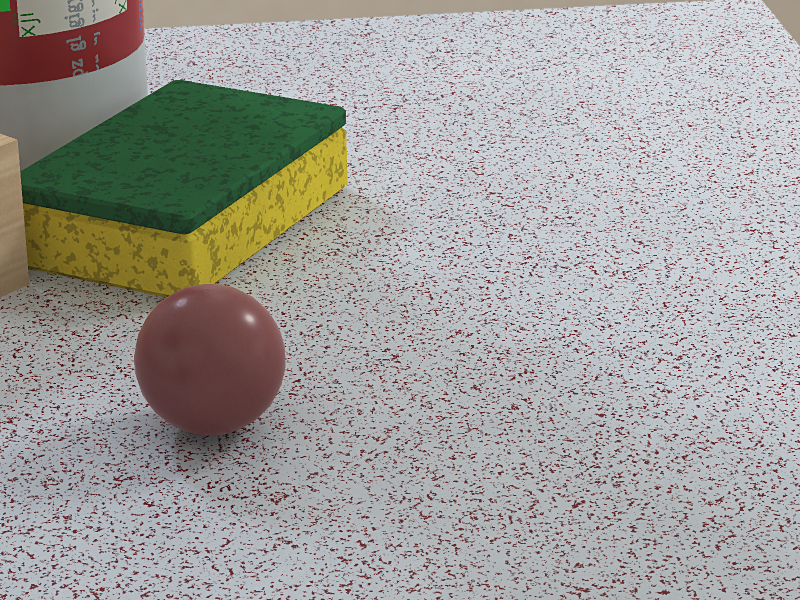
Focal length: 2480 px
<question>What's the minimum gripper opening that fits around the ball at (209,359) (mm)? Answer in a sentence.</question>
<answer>To fit around the ball at (209,359), the fingers should spread 39 mm.</answer>
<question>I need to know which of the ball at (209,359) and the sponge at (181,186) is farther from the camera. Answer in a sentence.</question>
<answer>Of the ball at (209,359) and the sponge at (181,186), the one with the larger depth is the sponge.</answer>
